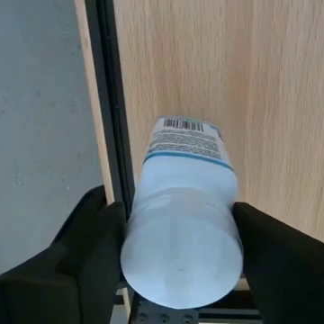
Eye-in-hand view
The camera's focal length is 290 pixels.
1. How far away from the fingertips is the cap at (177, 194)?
The gap from the gripper tips to the cap at (177, 194) is around 1.9 cm.
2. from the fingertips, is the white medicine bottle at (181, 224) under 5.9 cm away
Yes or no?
yes
